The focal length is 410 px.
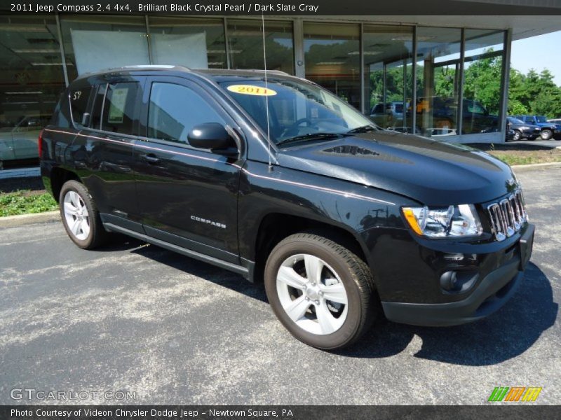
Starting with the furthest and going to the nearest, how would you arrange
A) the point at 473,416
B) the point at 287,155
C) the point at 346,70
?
1. the point at 346,70
2. the point at 287,155
3. the point at 473,416

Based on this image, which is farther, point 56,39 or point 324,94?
point 56,39

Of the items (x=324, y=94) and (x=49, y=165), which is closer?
(x=324, y=94)

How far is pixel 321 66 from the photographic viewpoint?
40.0 feet

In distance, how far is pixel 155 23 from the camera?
392 inches

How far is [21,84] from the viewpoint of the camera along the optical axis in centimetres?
1031

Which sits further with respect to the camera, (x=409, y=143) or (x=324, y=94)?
(x=324, y=94)

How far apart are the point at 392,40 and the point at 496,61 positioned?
4315 millimetres

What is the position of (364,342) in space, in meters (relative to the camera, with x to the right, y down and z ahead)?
(0.57, 0.90, 2.78)

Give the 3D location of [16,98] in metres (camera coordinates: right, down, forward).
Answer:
(-6.56, -2.78, 10.21)

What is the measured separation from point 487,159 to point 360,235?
1295mm

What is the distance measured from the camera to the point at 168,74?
3438mm

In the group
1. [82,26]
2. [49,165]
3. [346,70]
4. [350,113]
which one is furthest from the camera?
[346,70]

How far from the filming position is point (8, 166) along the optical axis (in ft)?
32.1

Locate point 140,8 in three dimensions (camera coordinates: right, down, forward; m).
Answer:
(-3.12, -4.50, 9.17)

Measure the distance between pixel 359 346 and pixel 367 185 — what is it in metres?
1.12

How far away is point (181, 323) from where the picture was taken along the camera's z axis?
3098 mm

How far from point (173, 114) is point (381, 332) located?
235 cm

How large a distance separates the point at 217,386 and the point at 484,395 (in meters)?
1.50

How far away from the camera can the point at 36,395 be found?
7.69 ft

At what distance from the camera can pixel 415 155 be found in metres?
2.74

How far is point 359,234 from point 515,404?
47.9 inches

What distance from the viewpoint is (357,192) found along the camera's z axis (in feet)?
7.74
